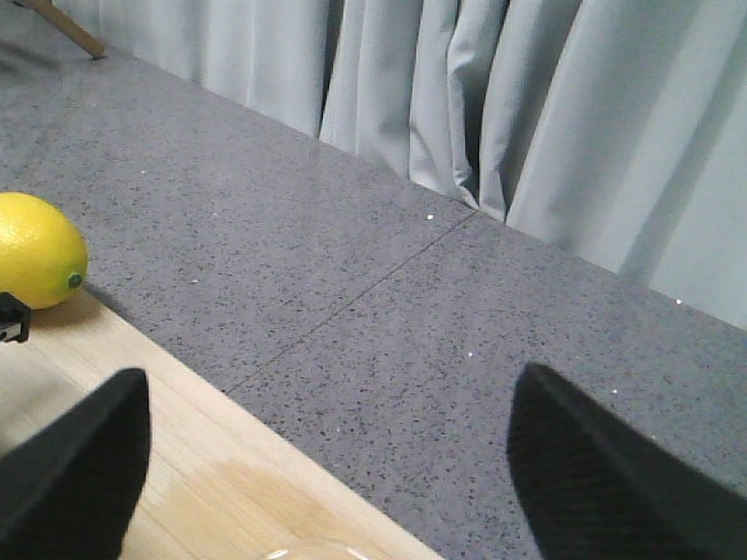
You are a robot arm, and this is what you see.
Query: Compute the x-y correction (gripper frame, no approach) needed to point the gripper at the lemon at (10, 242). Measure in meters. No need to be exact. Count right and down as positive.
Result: -0.17, 0.05
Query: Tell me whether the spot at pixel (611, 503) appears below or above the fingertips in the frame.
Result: below
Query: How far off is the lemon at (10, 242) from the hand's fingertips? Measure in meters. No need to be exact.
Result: 0.29
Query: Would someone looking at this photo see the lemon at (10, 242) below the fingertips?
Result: no
